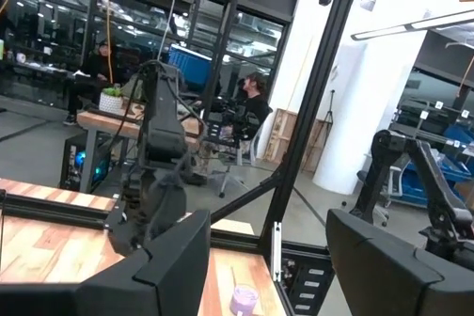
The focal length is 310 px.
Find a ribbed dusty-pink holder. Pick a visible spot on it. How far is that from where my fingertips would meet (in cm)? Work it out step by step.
Where the fingertips would meet: at (271, 225), depth ≈ 11.0 cm
Ribbed dusty-pink holder: at (245, 296), depth ≈ 64.2 cm
Forward = object depth − fingertip depth = 64.2 − 11.0 = 53.2 cm
Right of the fingertips ≈ -0.4 cm
Down from the fingertips ≈ 24.4 cm
Distance = √(forward² + right² + down²) = √(53.2² + (-0.4)² + 24.4²) = 58.5 cm
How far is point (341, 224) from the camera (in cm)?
9.2
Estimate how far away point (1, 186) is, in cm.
83.7
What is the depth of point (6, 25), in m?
3.464
